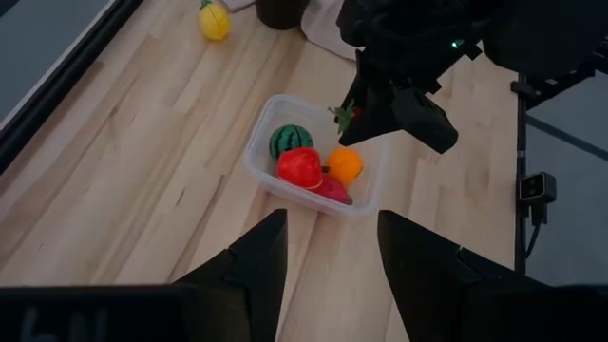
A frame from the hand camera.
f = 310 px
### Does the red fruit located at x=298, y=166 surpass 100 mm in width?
No

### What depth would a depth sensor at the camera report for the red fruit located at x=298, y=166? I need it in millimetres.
Close to 374 mm.

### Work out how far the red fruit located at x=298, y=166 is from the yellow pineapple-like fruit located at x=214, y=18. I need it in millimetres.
Somewhere around 290 mm.

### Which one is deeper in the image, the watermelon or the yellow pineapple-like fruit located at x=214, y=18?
The yellow pineapple-like fruit is the more distant one.

